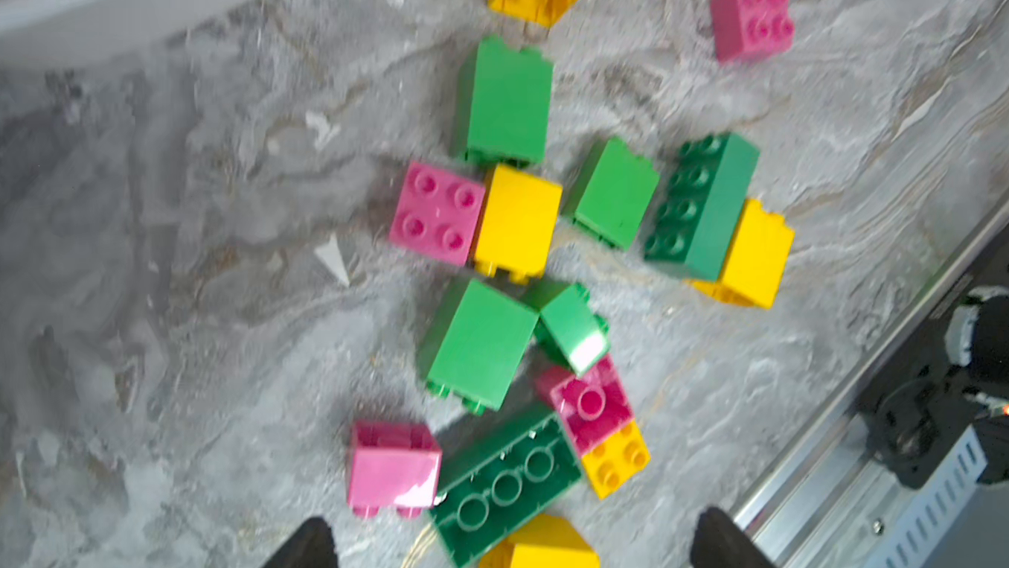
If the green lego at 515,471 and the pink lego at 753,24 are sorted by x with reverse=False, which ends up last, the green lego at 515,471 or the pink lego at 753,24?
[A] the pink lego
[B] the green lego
A
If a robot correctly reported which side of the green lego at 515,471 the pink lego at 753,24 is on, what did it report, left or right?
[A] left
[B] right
B
